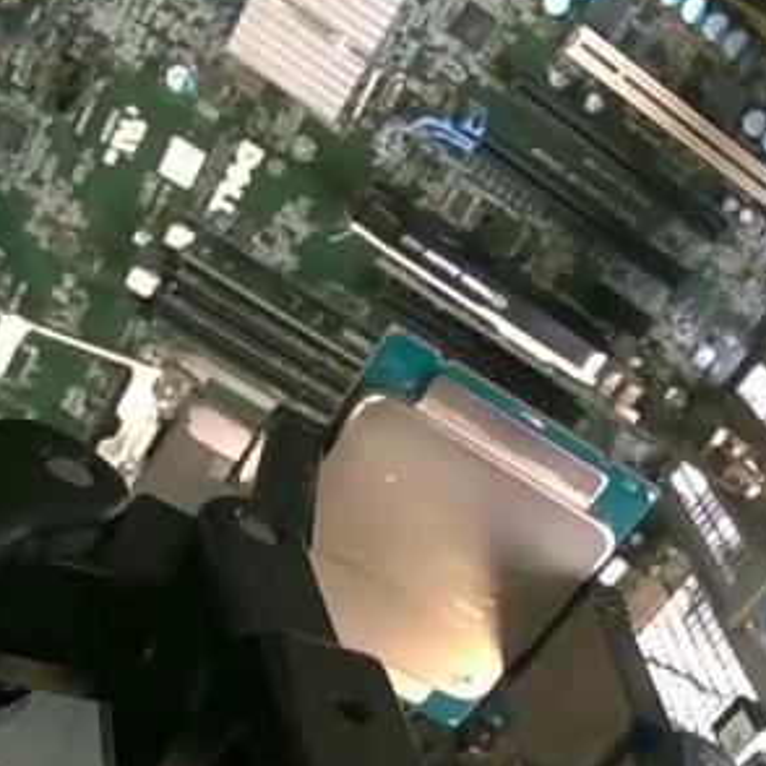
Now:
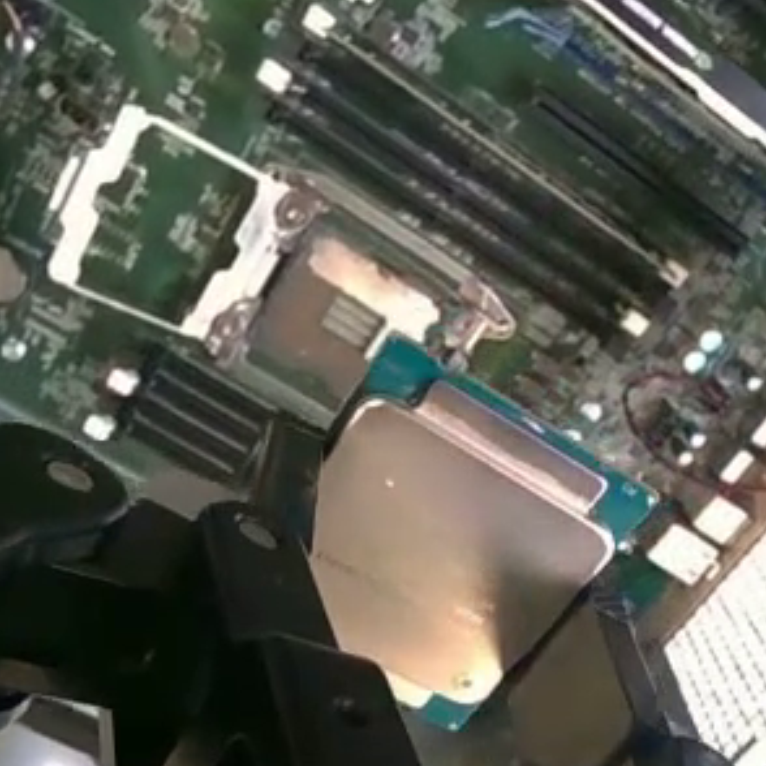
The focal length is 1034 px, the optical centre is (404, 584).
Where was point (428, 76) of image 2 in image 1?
[287, 273]
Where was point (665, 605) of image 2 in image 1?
hidden
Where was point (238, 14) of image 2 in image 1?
[114, 220]
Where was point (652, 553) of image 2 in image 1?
hidden
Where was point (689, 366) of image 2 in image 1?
hidden
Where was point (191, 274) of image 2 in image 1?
[82, 439]
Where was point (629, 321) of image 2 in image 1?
hidden
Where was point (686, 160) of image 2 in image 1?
hidden
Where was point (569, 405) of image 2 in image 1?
hidden
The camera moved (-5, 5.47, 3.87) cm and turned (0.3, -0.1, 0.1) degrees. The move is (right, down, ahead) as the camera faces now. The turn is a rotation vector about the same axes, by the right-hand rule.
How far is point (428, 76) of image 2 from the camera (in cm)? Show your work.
In image 1: (287, 273)
Lens distortion: small
Corrected for the turn = (287, 273) rotated by (-0.3, 0.1, -0.1) degrees = (288, 279)
Disparity in y = 279 - 76 = 203 px
Pixels from centre = 279 - 584 = -305 px
Depth = (focal length * move down - pixels from centre * move ahead) / disparity = (1034 * 5.47 - (-305) * 3.87) / 203 = (5655.98 - (-1180.35)) / 203 = 6836.33 / 203 = 33.7 cm
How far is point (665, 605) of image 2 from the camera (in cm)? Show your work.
In image 1: hidden, so can't triangulate
Depth ≈ 40.4 cm
